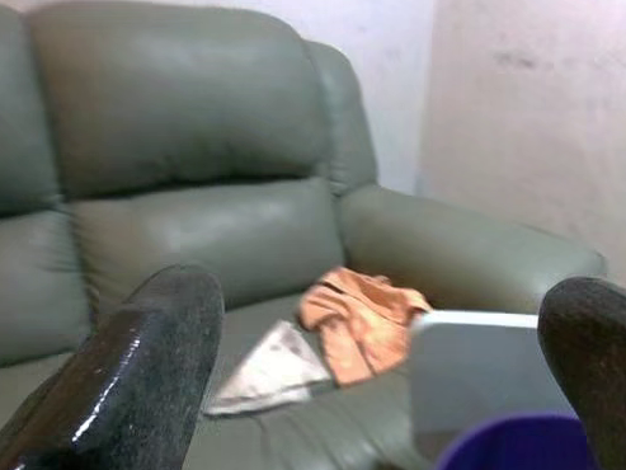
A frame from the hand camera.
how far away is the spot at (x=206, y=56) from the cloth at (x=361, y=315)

55.3 centimeters

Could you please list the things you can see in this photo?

Sofa, orange cloth, whitish folded cloth, pale grey panel-like object, purple object, gripper fingers

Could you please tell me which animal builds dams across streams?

The beaver

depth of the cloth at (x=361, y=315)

90.8 centimeters

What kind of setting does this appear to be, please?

Indoors, by a sofa in a corner

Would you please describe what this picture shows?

A robot's gripper is in front of a grey-green sofa with an orange cloth and a stained whitish cloth on its seat, with a pale grey object and a purple object nearby.

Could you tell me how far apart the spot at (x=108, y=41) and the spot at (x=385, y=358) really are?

71.7 centimeters

